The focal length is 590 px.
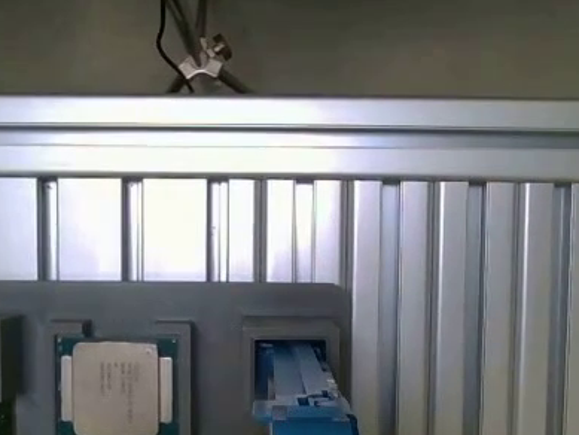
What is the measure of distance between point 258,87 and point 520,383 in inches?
35.66

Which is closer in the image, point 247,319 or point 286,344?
point 286,344

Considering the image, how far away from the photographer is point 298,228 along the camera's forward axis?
27.1 centimetres

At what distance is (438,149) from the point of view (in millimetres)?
276

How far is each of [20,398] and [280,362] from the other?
14.0cm

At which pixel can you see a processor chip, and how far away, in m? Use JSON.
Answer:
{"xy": [115, 388], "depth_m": 0.242}

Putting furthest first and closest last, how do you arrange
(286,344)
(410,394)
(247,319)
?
(410,394) > (247,319) > (286,344)

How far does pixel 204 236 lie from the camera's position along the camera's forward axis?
269mm

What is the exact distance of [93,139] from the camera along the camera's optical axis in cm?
27.0

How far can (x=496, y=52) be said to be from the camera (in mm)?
1128

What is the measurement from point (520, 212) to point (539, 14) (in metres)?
1.004

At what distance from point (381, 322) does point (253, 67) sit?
35.51 inches

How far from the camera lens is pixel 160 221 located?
10.56 inches

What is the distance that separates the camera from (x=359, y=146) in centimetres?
27.5

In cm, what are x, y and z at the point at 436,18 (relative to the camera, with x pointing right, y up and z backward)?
(27.0, 36.3, -112.8)

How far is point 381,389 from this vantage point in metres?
0.268

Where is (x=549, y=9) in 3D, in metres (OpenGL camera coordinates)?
(0.482, 0.382, -1.142)

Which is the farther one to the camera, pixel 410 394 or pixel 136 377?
pixel 410 394
